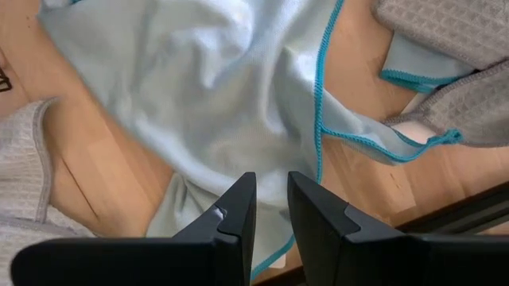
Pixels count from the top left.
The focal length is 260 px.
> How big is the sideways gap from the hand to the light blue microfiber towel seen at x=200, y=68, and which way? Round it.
Approximately 0.05 m to the left.
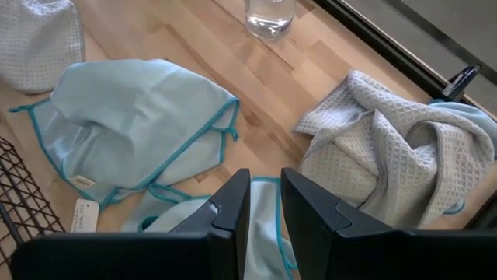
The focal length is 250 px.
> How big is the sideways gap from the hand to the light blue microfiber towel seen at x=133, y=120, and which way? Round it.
Approximately 0.16 m to the left.
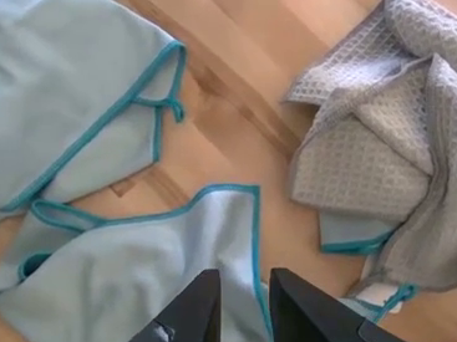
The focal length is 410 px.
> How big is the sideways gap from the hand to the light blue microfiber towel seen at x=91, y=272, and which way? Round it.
Approximately 0.11 m to the left.
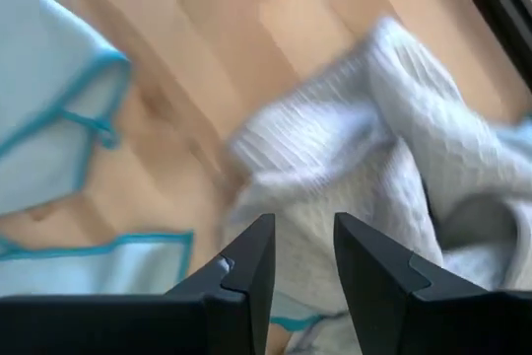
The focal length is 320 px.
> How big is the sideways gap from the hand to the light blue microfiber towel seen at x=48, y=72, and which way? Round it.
Approximately 0.17 m to the left.
